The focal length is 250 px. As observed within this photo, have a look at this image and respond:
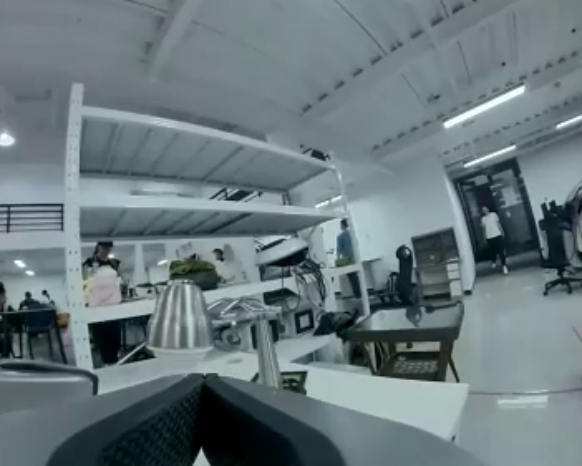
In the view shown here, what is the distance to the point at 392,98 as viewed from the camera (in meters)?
3.111

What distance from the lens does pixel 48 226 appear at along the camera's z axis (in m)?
4.326

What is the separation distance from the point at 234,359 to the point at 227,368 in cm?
10.3

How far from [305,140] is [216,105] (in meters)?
1.270

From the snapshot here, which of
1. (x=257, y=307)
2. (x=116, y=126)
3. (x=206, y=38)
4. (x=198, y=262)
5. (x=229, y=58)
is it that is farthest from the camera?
(x=229, y=58)

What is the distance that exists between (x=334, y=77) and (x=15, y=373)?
9.970 feet

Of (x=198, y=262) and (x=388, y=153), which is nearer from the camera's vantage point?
(x=198, y=262)

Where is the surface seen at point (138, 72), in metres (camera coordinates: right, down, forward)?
(-1.131, -1.353, 1.574)

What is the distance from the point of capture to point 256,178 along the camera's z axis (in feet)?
6.574

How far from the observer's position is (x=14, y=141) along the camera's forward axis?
3139 mm

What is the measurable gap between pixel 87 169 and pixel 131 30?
1.113 meters

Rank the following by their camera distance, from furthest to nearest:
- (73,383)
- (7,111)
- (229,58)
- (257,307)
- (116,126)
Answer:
(7,111), (229,58), (116,126), (257,307), (73,383)

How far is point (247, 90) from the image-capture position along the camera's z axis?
7.707ft

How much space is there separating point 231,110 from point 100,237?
1.841 metres

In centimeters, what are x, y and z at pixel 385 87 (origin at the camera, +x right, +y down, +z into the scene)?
(119.1, -168.9, 284.7)

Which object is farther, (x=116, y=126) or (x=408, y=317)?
(x=408, y=317)

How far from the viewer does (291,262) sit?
152.6 centimetres

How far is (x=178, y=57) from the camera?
1.669 m

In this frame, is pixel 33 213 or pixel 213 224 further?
pixel 33 213

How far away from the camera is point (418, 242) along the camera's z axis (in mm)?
4965

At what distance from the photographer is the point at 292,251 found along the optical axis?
1.509 metres

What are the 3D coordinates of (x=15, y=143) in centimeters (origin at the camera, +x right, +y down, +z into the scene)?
(-589.2, -223.1, 321.3)

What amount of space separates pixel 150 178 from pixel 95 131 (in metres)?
0.627
